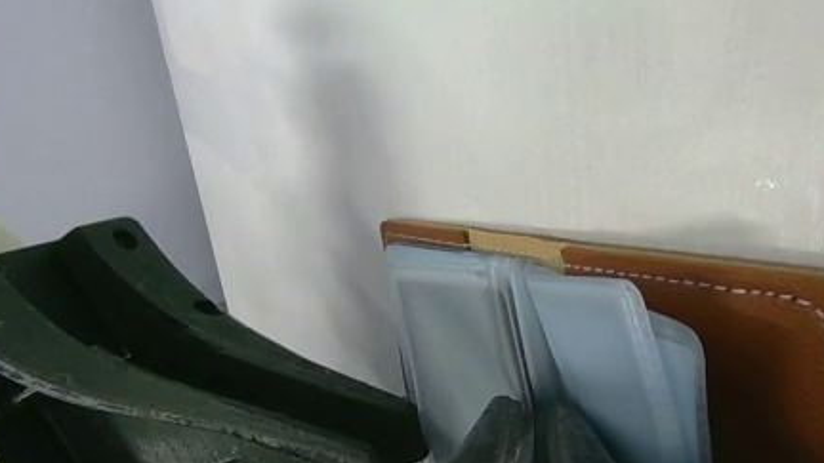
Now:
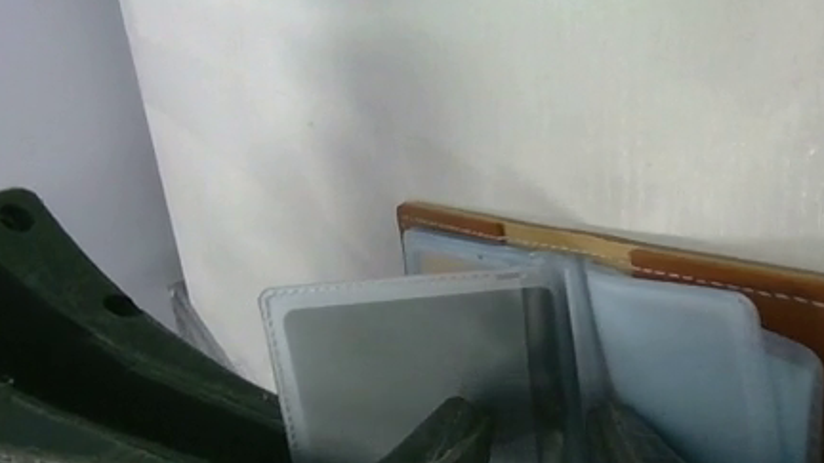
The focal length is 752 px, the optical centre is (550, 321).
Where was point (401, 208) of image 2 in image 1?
[384, 225]
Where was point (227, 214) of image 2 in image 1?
[254, 234]
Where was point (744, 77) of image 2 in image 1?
[666, 73]
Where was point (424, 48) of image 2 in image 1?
[400, 62]
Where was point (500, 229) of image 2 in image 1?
[465, 237]
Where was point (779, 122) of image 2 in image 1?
[699, 118]
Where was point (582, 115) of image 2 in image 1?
[532, 120]
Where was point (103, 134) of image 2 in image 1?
[150, 160]
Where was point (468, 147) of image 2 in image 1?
[440, 158]
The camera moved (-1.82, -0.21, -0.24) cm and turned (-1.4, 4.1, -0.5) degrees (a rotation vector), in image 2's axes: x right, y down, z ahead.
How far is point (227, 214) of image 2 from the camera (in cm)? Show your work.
In image 1: (254, 234)
Lens distortion: small
Without the rotation = (254, 234) rotated by (1.4, -4.1, 0.5) degrees = (190, 209)
Disparity in x = 190 - 227 = -37 px
Pixels from centre = 190 - 550 = -360 px
Depth = (focal length * move right - pixels from centre * move ahead) / disparity = (752 * (-1.82) - (-360) * (-0.24)) / (-37) = (-1368.64 - 86.4) / (-37) = -1455.04 / (-37) = 39.3 cm
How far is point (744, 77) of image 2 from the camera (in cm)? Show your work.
In image 1: (666, 73)
Lens distortion: small
Without the rotation = (666, 73) rotated by (1.4, -4.1, 0.5) degrees = (614, 55)
Disparity in x = 614 - 744 = -130 px
Pixels from centre = 614 - 550 = 64 px
Depth = (focal length * move right - pixels from centre * move ahead) / disparity = (752 * (-1.82) - 64 * (-0.24)) / (-130) = (-1368.64 - (-15.36)) / (-130) = -1353.28 / (-130) = 10.4 cm
